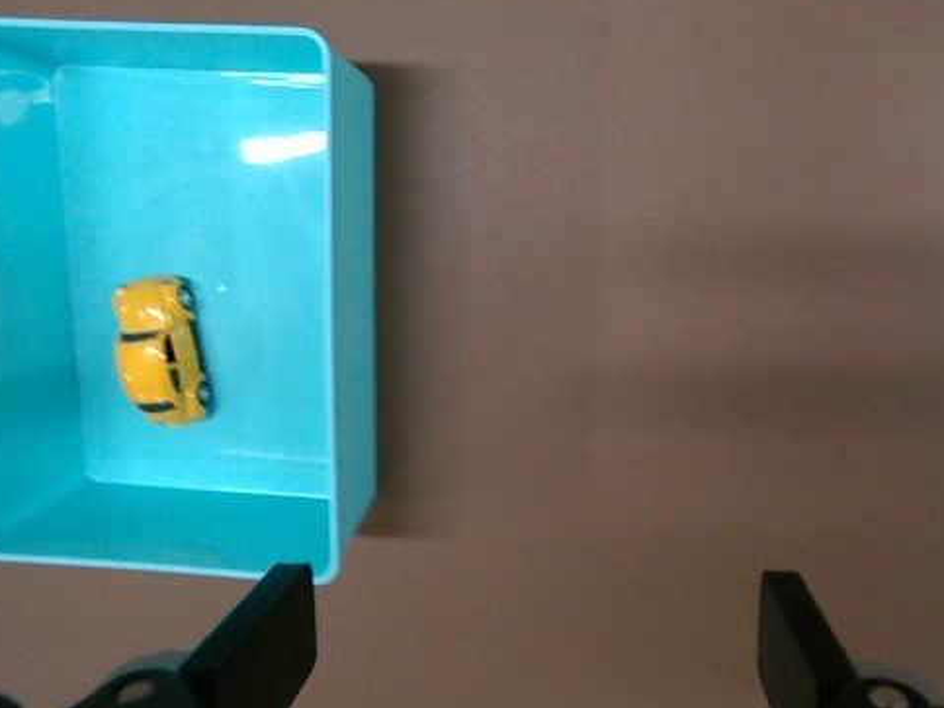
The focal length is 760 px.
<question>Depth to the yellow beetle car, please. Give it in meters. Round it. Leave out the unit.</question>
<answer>0.51</answer>
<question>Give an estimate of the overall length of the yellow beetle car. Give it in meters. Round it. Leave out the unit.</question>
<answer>0.10</answer>
